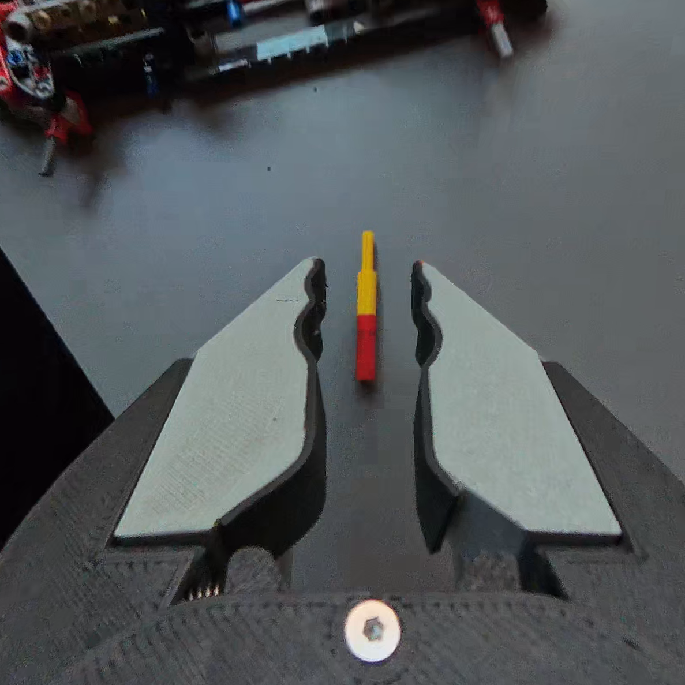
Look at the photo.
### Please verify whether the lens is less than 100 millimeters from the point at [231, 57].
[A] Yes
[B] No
[B]

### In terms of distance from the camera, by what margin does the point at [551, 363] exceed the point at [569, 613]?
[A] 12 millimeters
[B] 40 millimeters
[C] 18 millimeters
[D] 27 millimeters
[B]

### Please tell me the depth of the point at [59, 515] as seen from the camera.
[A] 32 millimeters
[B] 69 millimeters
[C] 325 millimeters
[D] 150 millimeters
[B]

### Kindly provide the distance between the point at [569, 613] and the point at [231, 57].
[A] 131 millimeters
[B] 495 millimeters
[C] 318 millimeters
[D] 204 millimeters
[D]

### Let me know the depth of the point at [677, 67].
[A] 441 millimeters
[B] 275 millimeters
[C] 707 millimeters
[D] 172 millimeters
[D]

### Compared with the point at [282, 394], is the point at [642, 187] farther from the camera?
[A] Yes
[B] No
[A]

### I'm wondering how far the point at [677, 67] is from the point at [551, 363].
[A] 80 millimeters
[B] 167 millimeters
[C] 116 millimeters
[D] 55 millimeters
[B]

